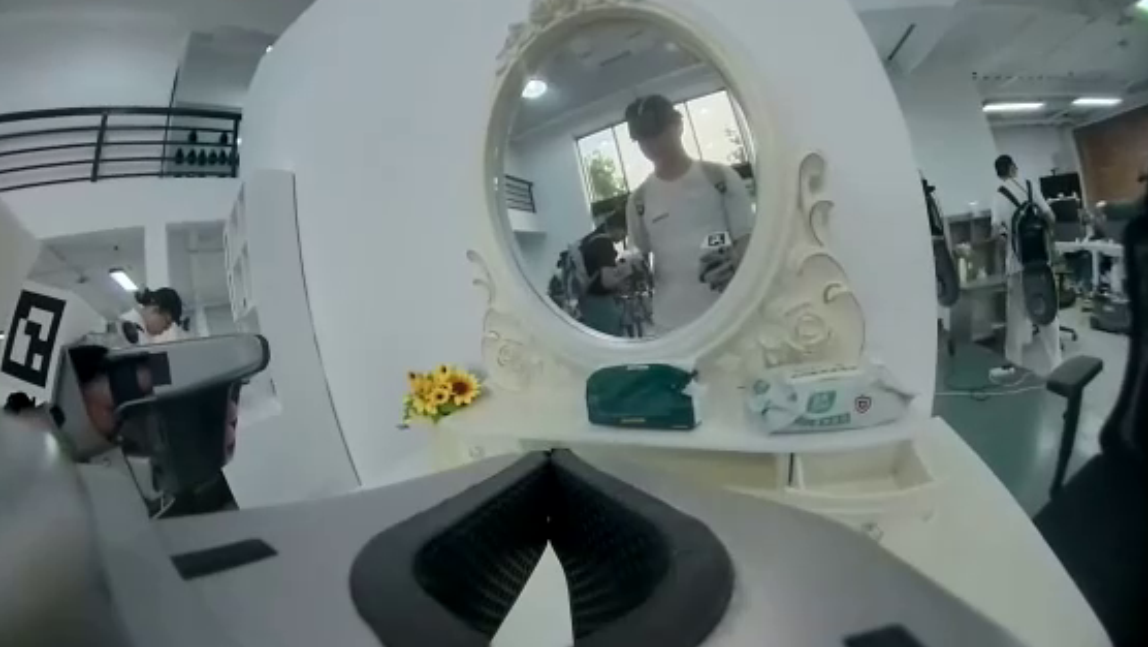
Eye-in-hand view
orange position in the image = can't see any orange
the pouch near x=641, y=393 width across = 8.6 cm
